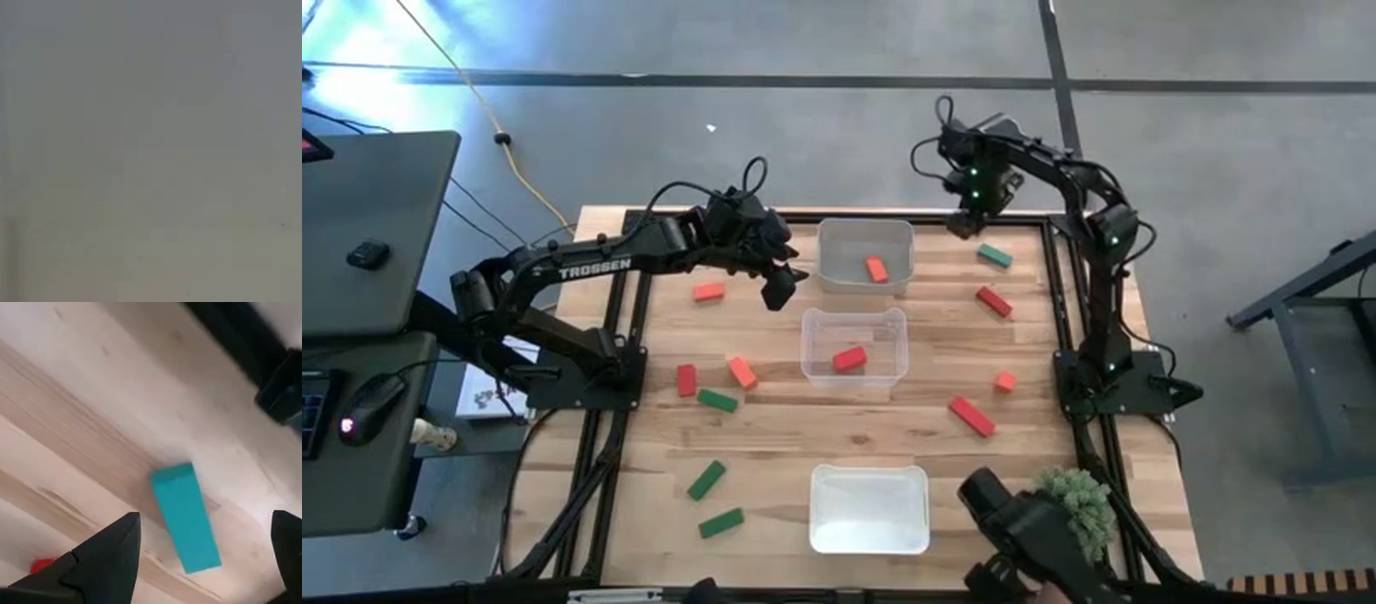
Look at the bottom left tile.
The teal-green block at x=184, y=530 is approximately 2.5 centimetres in width.
